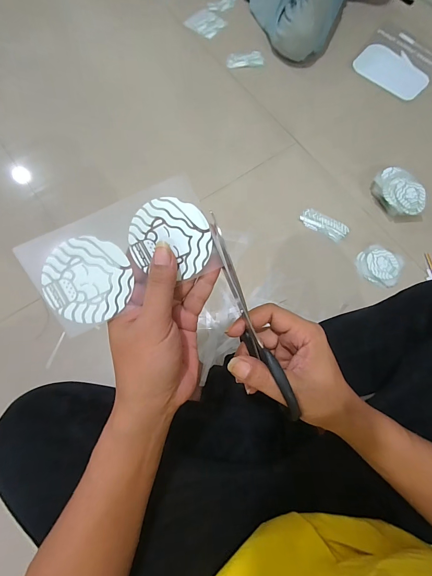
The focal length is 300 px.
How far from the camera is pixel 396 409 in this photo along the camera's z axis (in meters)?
0.40

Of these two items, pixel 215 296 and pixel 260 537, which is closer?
pixel 260 537

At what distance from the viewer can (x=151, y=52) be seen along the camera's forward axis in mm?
834

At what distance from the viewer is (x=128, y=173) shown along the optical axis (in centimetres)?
67.9

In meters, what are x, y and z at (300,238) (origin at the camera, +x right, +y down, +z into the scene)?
(0.191, -0.113, 0.687)

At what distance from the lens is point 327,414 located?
0.27m

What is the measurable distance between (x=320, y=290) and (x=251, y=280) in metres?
0.15

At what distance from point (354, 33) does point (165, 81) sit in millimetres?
579

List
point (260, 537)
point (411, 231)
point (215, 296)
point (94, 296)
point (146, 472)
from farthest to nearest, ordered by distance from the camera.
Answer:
point (411, 231), point (215, 296), point (260, 537), point (146, 472), point (94, 296)

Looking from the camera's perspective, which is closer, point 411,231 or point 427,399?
point 427,399

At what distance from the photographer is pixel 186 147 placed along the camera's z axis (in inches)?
28.27

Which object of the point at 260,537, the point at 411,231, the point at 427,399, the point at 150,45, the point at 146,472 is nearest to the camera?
the point at 146,472

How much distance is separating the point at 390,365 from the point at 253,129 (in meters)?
0.62

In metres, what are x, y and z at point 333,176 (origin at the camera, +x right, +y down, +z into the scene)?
(0.293, -0.279, 0.753)

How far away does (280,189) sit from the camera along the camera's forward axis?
711 mm

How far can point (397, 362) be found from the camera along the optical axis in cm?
40.6

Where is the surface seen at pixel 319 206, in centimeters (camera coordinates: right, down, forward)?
(24.4, -19.2, 71.2)

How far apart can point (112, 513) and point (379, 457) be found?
253 mm

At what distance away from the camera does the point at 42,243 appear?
0.23 m

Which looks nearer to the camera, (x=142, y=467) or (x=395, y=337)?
(x=142, y=467)

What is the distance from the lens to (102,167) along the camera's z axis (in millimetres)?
685

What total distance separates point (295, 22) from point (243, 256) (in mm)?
614

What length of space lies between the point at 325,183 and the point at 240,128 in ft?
0.82
